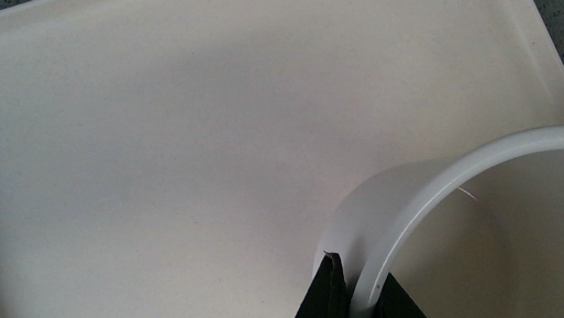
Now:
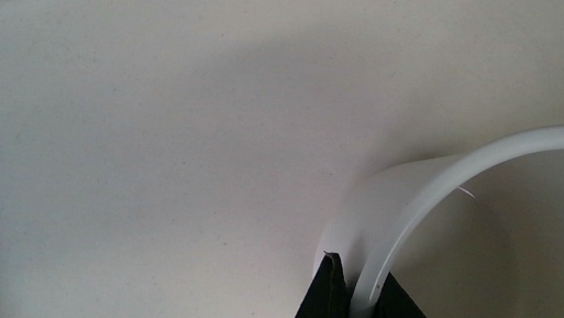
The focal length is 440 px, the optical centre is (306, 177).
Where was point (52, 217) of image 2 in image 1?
[53, 203]
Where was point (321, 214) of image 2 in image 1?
[277, 195]
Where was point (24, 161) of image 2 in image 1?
[30, 158]
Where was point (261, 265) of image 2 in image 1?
[227, 239]
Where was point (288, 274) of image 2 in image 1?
[250, 245]
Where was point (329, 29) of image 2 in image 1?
[280, 46]
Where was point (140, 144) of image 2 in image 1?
[126, 142]
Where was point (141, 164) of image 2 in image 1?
[127, 158]
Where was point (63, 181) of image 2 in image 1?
[62, 173]
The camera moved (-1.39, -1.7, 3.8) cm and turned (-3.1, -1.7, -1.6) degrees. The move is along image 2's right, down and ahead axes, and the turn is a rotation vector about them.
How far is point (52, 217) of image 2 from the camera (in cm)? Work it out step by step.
Match in image 1: (53, 203)
Lens distortion: small
Corrected for the turn = (53, 203) rotated by (3.1, 1.7, 1.6) degrees = (70, 172)
Shift in y = 172 − 217 = -45 px
Pixels from centre = 172 − 177 = -5 px
Depth = (focal length × move down − pixels from centre × move ahead) / shift = (440 × (-1.7) − (-5) × 3.8) / (-45) = (-748 − (-19)) / (-45) = -729 / (-45) = 16.2 cm
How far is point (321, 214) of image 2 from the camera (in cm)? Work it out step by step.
Match in image 1: (277, 195)
Lens distortion: small
Corrected for the turn = (277, 195) rotated by (3.1, 1.7, 1.6) degrees = (290, 171)
Shift in y = 171 − 214 = -43 px
Pixels from centre = 171 − 177 = -6 px
Depth = (focal length × move down − pixels from centre × move ahead) / shift = (440 × (-1.7) − (-6) × 3.8) / (-43) = (-748 − (-22.8)) / (-43) = -725.2 / (-43) = 16.9 cm
